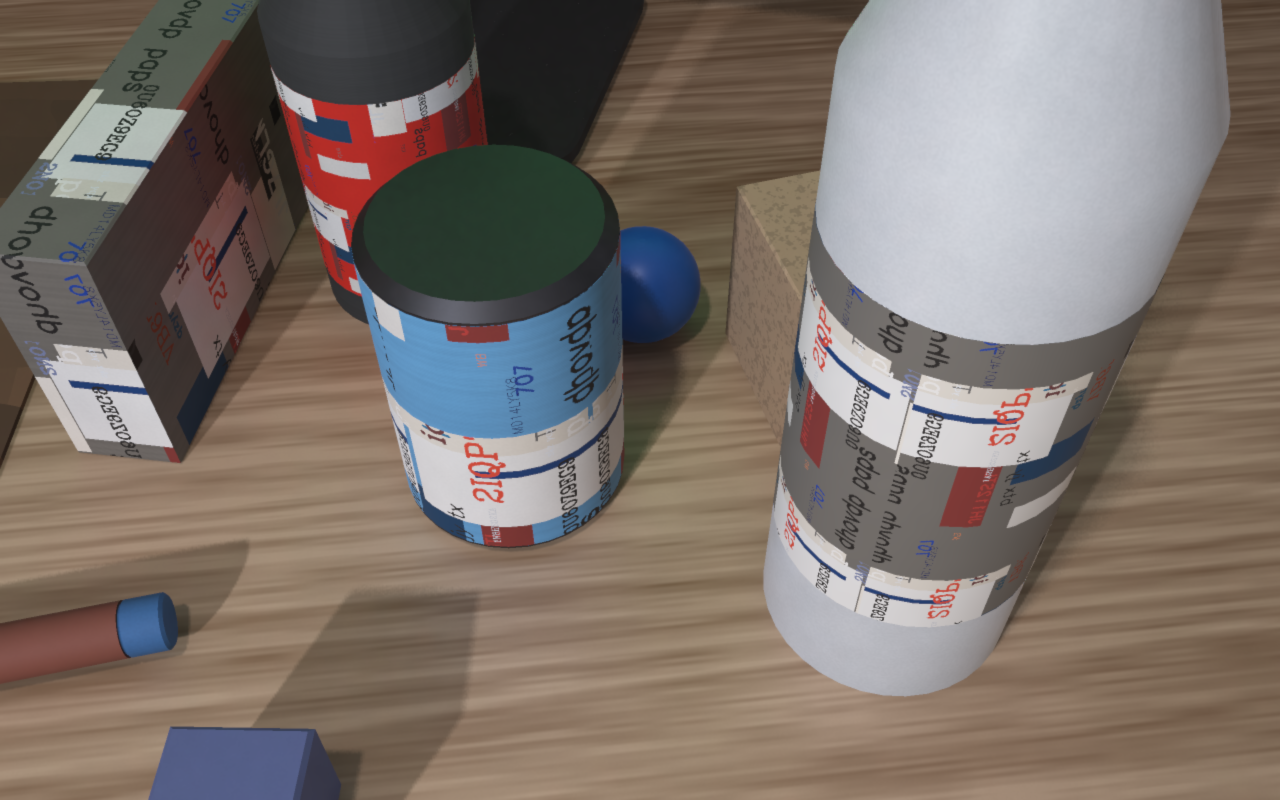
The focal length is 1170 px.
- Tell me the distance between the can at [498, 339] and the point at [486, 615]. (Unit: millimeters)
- 103 millimeters.
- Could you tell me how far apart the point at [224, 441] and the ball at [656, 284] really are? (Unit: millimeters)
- 161 millimeters.
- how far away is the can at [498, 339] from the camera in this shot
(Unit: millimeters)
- 305 millimeters.
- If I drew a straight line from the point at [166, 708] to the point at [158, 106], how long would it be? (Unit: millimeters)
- 192 millimeters.
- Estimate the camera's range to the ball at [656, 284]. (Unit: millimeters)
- 412 millimeters.
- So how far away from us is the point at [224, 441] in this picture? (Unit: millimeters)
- 412 millimeters.
